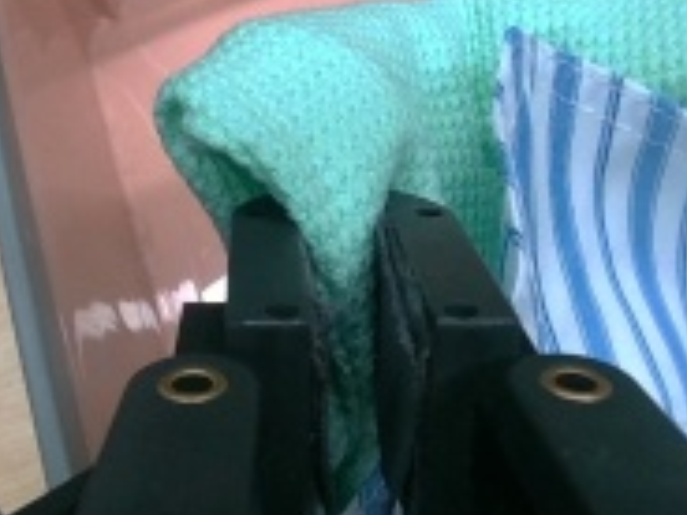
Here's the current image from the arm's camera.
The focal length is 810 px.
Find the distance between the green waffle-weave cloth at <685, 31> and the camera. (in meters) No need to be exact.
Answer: 0.12 m
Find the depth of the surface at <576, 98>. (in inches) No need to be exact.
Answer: 5 in
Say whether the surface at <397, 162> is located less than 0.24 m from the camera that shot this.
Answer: Yes
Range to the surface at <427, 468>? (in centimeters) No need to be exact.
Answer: 8 cm
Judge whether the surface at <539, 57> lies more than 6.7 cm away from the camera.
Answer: Yes
